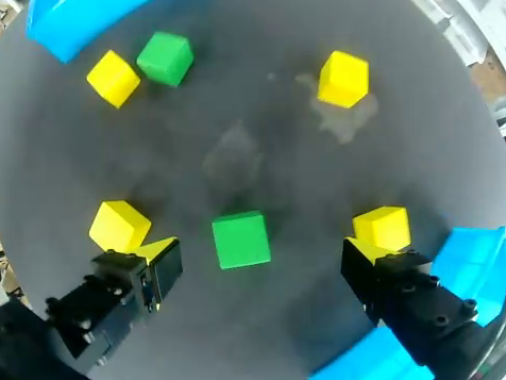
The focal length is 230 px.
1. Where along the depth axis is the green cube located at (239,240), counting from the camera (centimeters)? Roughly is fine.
12 centimeters from the camera.
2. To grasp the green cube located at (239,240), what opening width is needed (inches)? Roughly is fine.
1 inch
